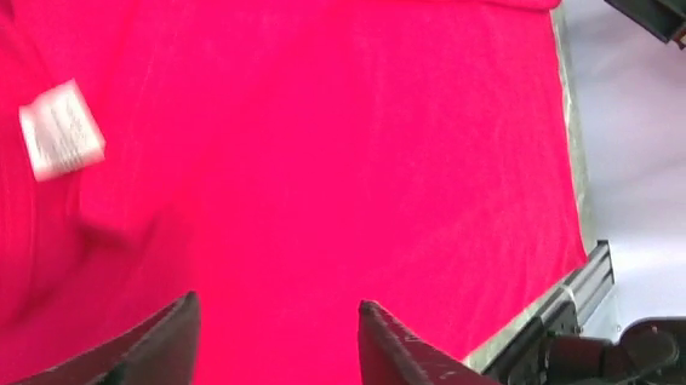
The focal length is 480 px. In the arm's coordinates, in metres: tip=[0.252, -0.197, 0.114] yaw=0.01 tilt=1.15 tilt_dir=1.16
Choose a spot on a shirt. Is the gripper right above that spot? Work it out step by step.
Shirt: pixel (335, 141)
Spot straight below the gripper: (146, 304)
Gap right in the image ≈ 0.125 m
Gap up in the image ≈ 0.108 m
Image right, in the arm's axes = (cos(yaw), sin(yaw)) = (cos(0.01), sin(0.01)) = (1.000, 0.010)
Image up, in the arm's axes = (-sin(yaw), cos(yaw)) = (-0.010, 1.000)
Move = gap right · image right + gap up · image up = 0.125 · (1.000, 0.010) + 0.108 · (-0.010, 1.000) = (0.124, 0.109) m
Goal = tip + move = (0.252, -0.197) + (0.124, 0.109) = (0.376, -0.088) m
Length of the move = √(0.124² + 0.109²) = 0.165 m
Lined up (within 0.02 m)? 0.165 ≥ 0.02, so no
